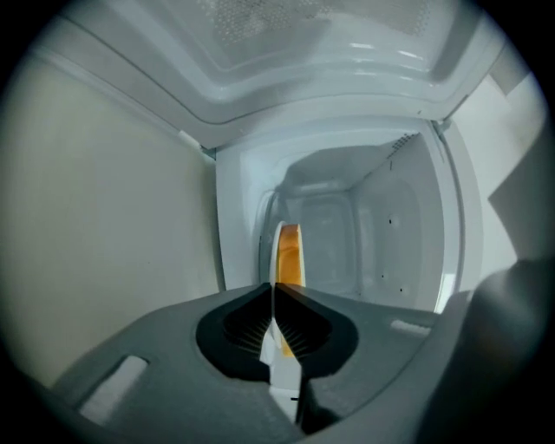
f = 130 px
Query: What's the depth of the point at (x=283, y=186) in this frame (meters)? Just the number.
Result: 0.251
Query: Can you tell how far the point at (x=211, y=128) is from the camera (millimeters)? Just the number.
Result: 86
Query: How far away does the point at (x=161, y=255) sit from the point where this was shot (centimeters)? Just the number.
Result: 7.3
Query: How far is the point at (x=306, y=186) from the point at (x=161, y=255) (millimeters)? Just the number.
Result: 305
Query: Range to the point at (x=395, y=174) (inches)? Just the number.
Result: 5.2
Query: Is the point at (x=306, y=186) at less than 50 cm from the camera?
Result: Yes.
